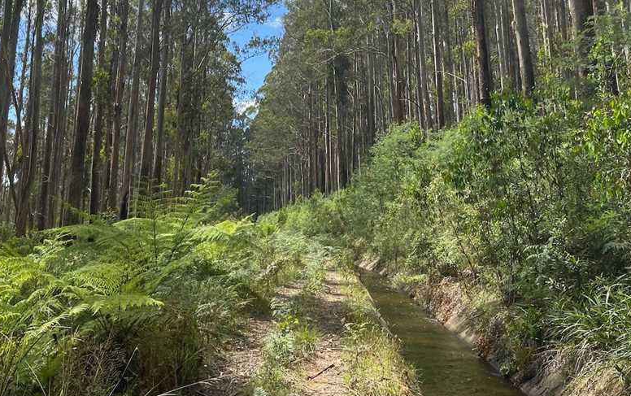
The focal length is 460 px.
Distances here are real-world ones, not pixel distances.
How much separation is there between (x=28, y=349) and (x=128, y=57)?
27.7 metres

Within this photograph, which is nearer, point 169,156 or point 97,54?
point 97,54

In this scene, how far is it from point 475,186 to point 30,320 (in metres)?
6.14

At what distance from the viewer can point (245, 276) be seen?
693cm

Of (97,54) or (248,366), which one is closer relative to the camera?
(248,366)

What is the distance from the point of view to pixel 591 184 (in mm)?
5850

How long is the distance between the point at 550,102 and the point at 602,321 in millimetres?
3205

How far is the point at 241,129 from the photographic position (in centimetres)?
5926

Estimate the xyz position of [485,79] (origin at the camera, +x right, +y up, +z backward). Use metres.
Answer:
(4.46, 3.11, -12.27)

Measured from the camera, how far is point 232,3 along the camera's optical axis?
82.8 ft

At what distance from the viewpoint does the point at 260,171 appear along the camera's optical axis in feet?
238

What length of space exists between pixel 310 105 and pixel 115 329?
3698 centimetres

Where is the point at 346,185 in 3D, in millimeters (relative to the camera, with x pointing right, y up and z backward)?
(1853, 721, -27509)

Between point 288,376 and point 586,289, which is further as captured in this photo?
point 586,289

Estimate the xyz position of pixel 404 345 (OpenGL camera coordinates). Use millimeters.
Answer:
(1398, -2329, -7246)

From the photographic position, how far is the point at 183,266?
403 centimetres

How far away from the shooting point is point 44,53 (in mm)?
25132

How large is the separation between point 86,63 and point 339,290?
846cm

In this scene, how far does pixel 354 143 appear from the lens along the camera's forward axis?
3679 centimetres

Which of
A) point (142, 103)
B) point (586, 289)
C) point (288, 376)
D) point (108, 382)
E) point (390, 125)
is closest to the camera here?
point (108, 382)

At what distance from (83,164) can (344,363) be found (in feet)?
30.9

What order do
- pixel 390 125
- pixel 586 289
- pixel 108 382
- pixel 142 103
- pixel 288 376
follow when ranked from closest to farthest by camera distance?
pixel 108 382 → pixel 288 376 → pixel 586 289 → pixel 390 125 → pixel 142 103

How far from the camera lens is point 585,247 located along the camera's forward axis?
552 cm
